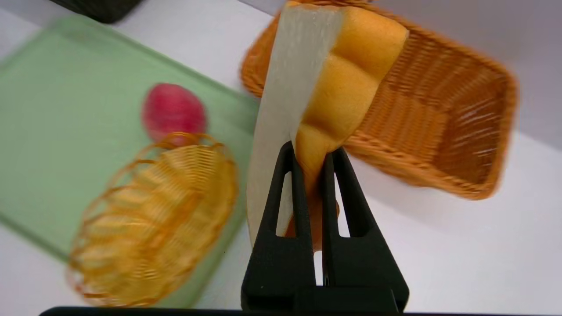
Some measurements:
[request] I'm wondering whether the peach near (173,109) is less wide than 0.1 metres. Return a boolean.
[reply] True
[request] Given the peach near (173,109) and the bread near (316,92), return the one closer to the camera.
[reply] The bread.
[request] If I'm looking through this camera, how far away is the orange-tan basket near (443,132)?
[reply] Approximately 0.390 metres.
